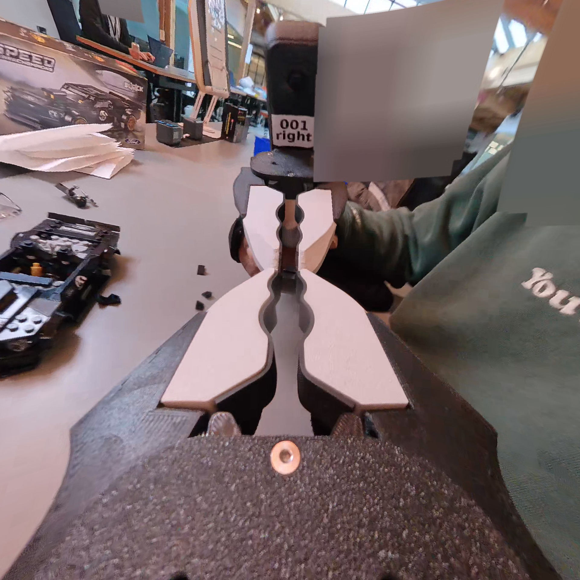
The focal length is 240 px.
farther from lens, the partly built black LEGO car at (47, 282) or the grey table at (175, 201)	the grey table
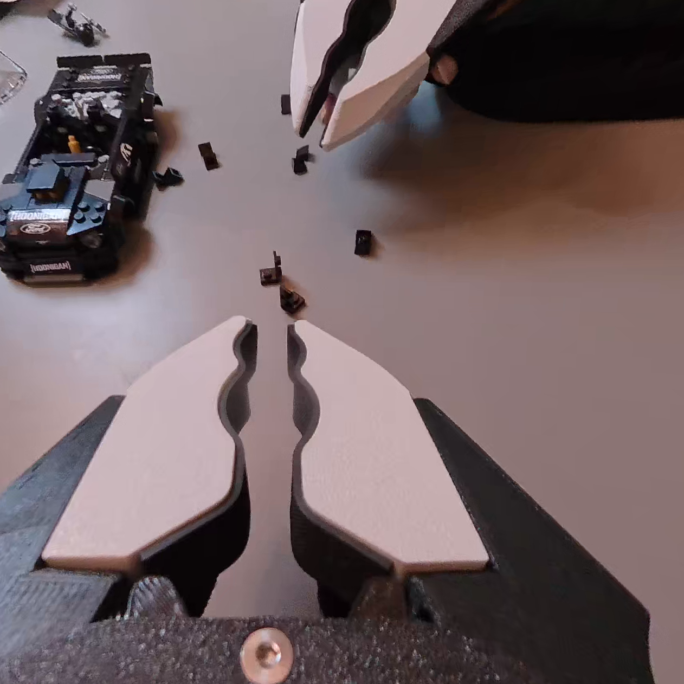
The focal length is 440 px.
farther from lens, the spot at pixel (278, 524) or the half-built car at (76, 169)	the half-built car at (76, 169)
